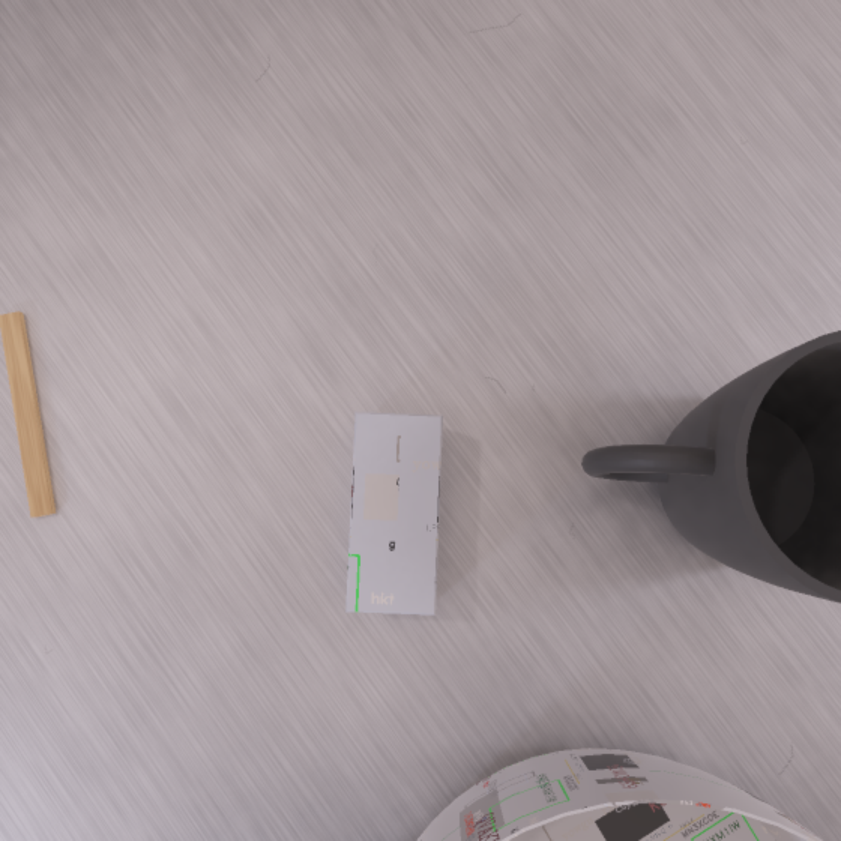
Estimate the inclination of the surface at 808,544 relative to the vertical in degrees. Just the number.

7

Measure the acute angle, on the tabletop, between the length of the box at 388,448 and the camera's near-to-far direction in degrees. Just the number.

1

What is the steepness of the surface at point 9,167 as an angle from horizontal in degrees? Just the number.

0

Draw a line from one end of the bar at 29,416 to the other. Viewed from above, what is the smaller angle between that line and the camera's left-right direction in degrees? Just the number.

78

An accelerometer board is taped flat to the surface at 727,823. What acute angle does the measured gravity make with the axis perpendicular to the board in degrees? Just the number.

0

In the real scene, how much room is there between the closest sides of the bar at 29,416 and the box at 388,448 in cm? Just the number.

13.7

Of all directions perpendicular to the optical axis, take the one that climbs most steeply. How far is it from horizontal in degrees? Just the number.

6

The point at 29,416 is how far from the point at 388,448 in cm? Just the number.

17.1

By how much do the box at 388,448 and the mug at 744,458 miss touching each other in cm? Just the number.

5.6

